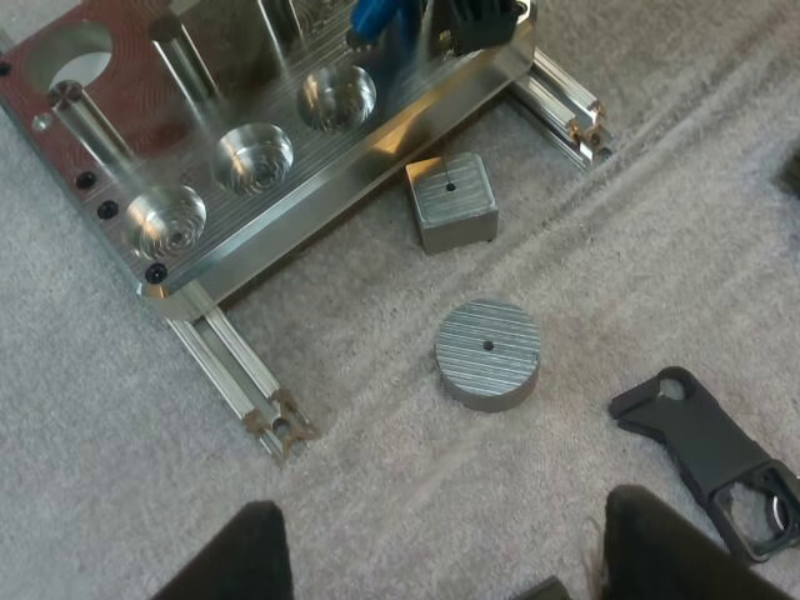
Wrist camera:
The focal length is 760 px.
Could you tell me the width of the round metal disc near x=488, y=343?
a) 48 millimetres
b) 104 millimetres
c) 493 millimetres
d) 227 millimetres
a)
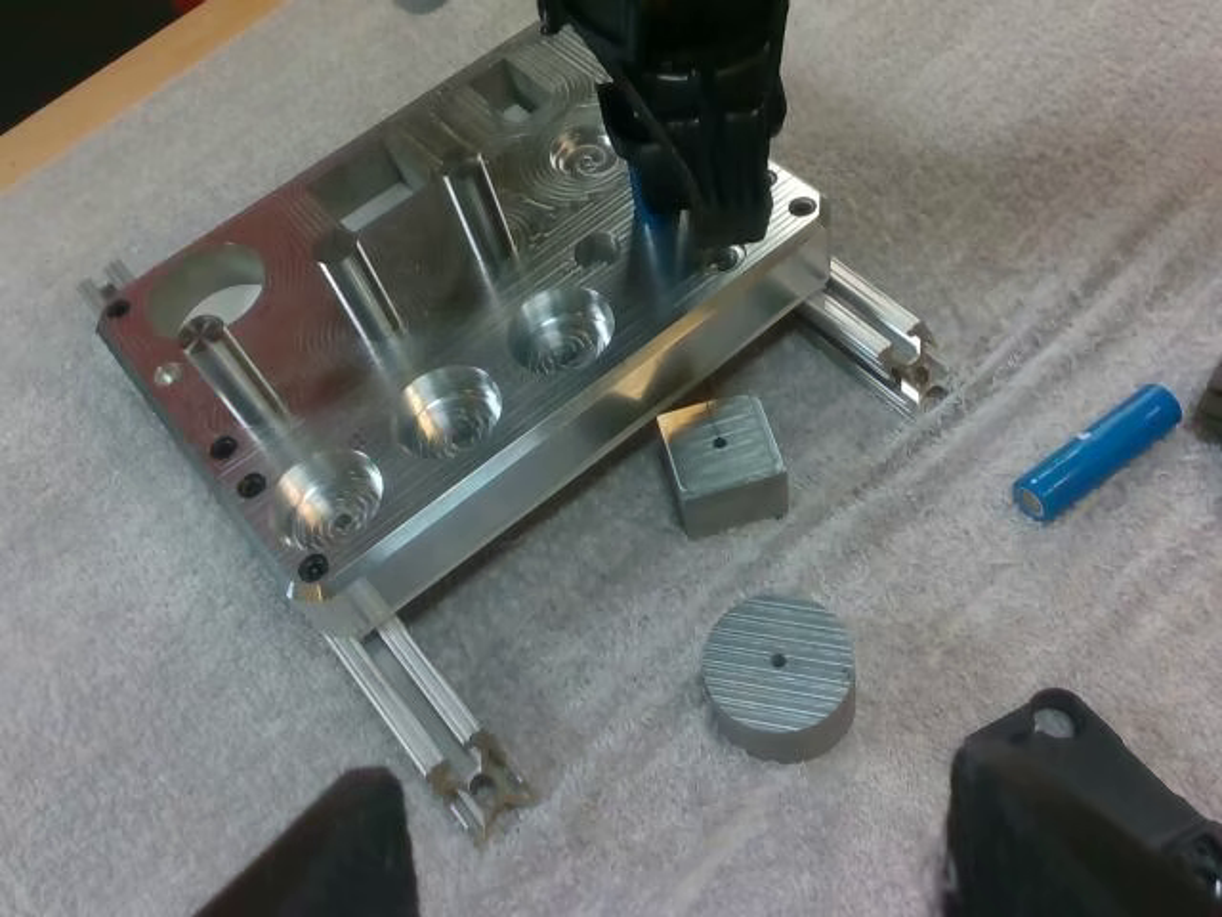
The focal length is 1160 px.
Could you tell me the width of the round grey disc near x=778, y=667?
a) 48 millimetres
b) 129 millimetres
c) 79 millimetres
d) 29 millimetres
a)
